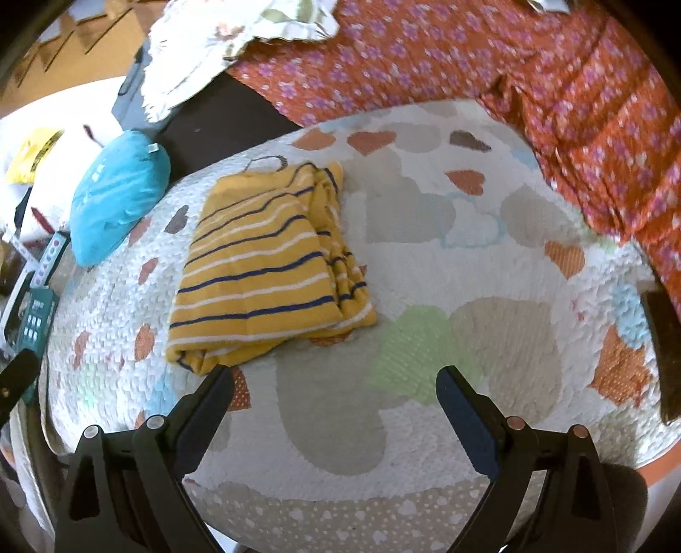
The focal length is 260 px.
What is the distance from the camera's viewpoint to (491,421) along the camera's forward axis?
66mm

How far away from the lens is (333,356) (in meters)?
0.233

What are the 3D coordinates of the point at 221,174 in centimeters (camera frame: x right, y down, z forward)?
(-25.1, -26.0, 49.6)

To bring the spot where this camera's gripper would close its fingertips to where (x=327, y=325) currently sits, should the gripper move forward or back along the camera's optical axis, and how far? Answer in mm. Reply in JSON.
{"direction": "forward", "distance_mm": 81}

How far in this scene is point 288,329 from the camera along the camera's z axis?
0.210 meters

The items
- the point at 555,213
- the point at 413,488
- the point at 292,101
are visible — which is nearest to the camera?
the point at 413,488

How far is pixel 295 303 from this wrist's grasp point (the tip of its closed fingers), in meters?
0.098

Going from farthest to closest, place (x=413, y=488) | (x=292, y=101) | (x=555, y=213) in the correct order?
1. (x=292, y=101)
2. (x=555, y=213)
3. (x=413, y=488)

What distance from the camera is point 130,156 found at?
0.418 metres

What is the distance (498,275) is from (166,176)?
2.387 ft

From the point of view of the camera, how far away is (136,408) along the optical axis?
10.20 inches

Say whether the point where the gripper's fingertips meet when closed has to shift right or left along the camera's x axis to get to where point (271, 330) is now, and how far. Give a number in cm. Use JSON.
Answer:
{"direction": "left", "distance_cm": 5.5}

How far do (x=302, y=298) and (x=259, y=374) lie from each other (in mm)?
92

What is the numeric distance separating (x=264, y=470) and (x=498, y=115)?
706 mm

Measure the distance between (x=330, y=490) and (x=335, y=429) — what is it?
56 mm

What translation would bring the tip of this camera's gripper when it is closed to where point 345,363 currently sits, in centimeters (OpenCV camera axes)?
(0.7, 2.7, 9.8)

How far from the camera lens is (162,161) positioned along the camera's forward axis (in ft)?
1.627

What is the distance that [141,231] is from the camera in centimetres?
49.5

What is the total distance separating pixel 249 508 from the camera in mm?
177

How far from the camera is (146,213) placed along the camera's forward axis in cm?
51.7

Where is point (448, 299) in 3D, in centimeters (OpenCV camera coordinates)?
(10.9, 0.7, 23.7)

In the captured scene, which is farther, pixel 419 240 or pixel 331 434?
pixel 419 240

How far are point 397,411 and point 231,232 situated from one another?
0.809ft

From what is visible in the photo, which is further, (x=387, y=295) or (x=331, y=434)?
(x=387, y=295)

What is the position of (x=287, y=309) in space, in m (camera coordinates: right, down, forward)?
(-0.041, 0.014, 0.216)

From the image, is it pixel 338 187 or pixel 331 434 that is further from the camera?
pixel 338 187

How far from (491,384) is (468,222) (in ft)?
0.622
